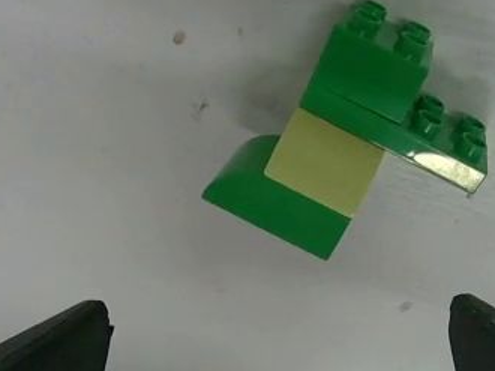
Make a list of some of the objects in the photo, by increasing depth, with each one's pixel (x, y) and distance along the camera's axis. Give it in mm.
- green toy block: [380, 65]; 177 mm
- green toy block: [452, 147]; 190 mm
- green toy block: [242, 188]; 193 mm

